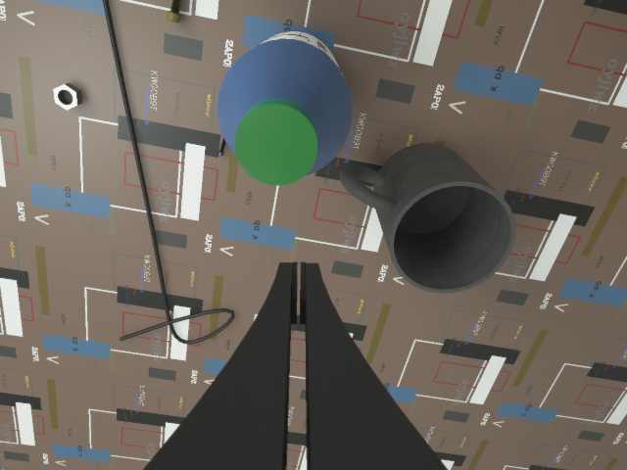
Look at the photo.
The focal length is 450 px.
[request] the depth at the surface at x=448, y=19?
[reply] 0.313 metres
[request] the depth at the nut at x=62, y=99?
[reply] 0.333 metres
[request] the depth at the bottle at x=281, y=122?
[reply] 0.158 metres
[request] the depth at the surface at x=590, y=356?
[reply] 0.448 metres
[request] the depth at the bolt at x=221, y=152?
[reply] 0.351 metres
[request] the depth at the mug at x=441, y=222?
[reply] 0.378 metres
